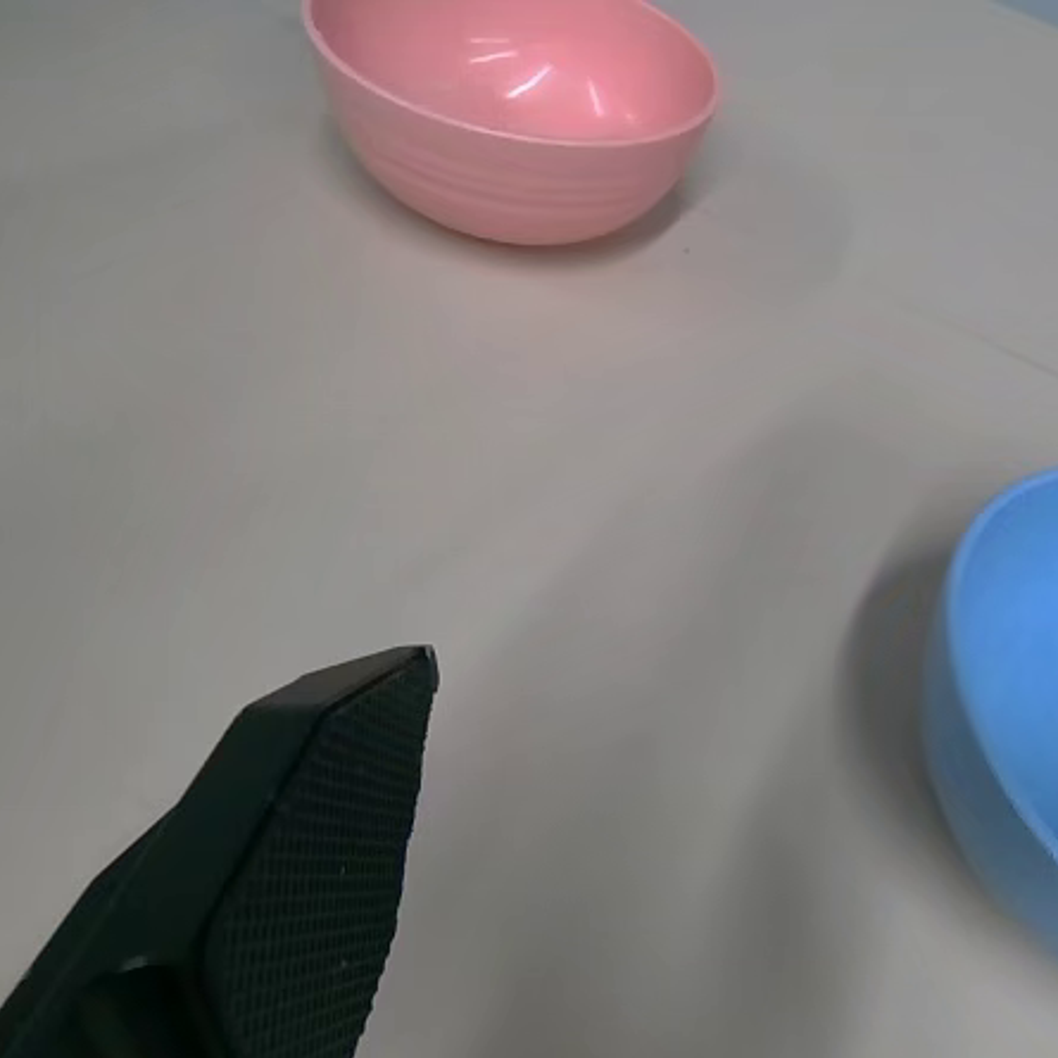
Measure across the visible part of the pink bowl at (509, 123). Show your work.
Actual span ~ 11.3 cm
Edges: (341, 123), (707, 123)
Span in the image = 707 - 341 = 366 px
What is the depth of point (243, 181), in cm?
30.2
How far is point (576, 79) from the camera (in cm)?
36.0
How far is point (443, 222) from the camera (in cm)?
30.3
